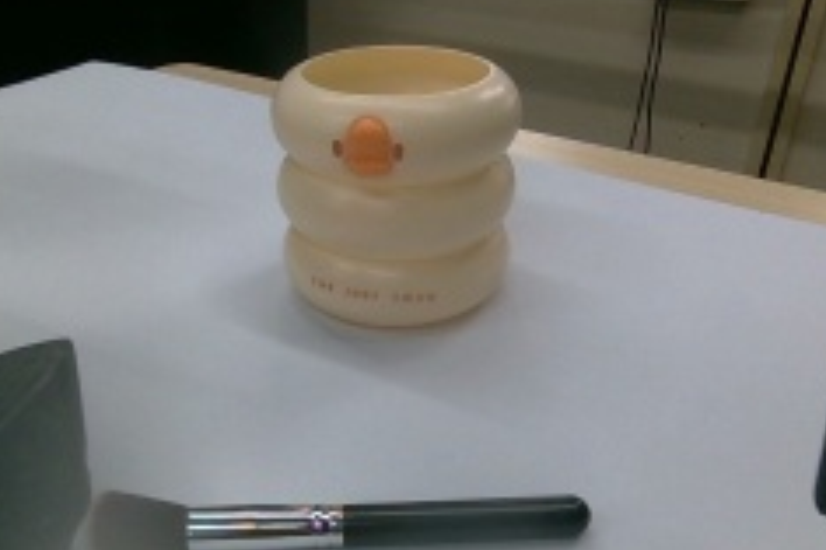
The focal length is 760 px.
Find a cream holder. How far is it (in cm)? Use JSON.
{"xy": [400, 113], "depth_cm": 27.3}
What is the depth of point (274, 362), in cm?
30.8
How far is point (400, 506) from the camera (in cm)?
22.9
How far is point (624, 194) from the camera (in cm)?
44.1
